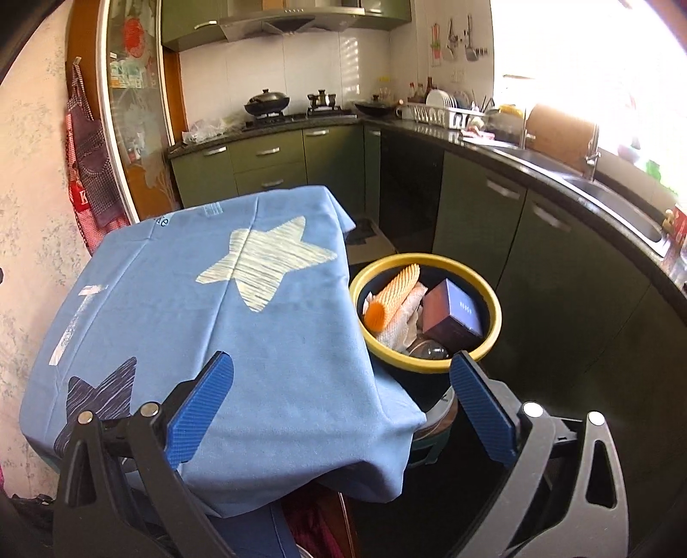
[INFO] the spot at 487,219 camera depth: 72.3 centimetres
[INFO] range to the spot at 332,354: 25.5 centimetres
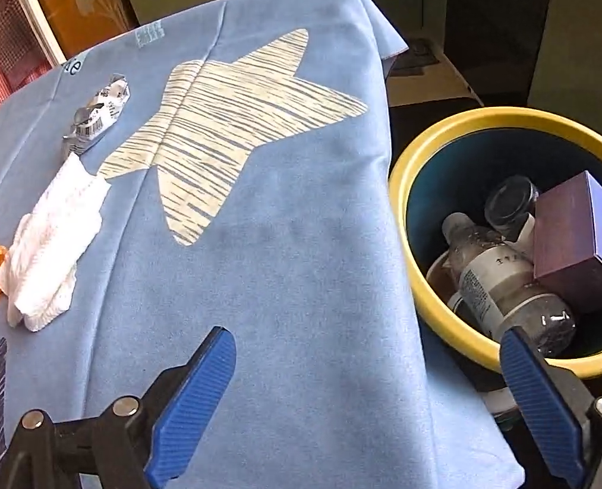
[INFO] the spot at 334,169 camera depth: 20.6 centimetres
[INFO] range to the spot at 122,210: 23.2 centimetres
